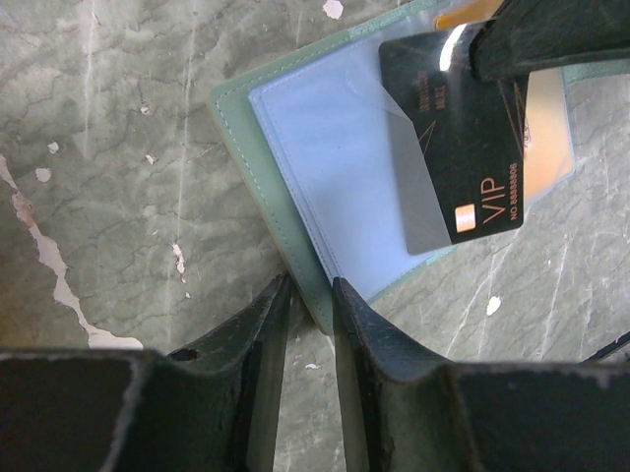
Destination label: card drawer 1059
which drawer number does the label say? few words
Drawer 1059
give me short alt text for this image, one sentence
A black VIP card lies over a pale blue and green stitched item on a grey marbled surface.
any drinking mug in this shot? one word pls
No
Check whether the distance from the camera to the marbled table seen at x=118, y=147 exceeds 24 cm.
No.
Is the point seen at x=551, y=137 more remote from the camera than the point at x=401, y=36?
Yes.
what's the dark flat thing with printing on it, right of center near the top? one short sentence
It's a black VIP card.
